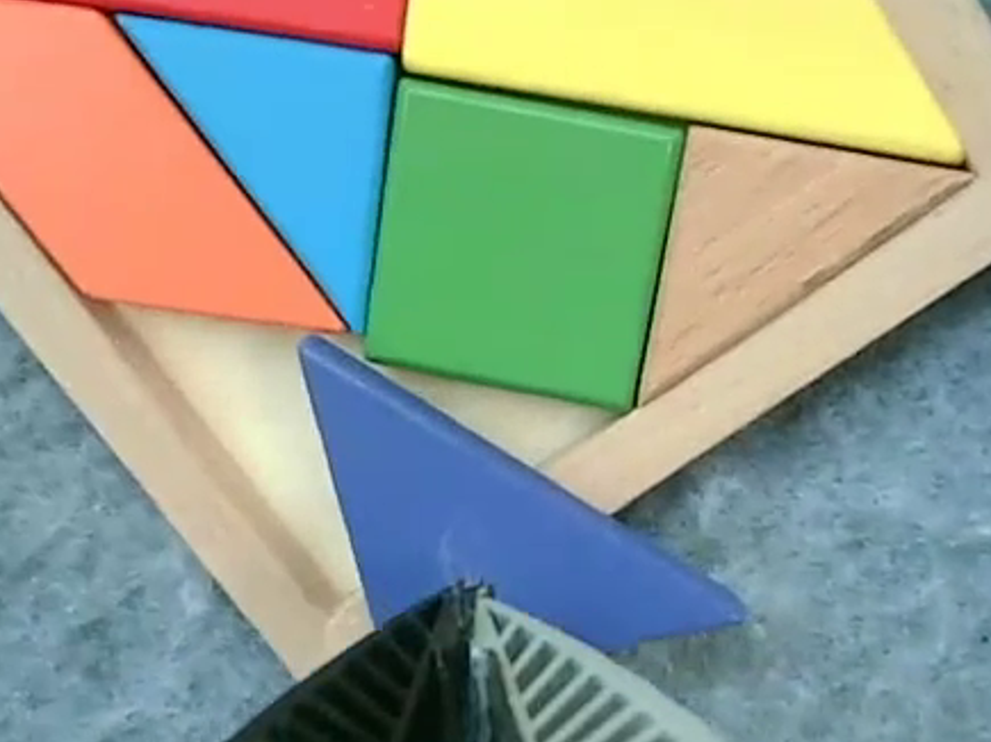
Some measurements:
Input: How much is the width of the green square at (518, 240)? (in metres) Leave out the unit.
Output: 0.036
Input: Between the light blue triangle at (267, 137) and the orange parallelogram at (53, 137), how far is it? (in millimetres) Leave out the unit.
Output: 28
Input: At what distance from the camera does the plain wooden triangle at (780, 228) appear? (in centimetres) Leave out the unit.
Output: 12.5
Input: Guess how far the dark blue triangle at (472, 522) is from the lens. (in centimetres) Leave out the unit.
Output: 13.2
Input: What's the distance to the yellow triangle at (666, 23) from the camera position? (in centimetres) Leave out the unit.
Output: 12.1
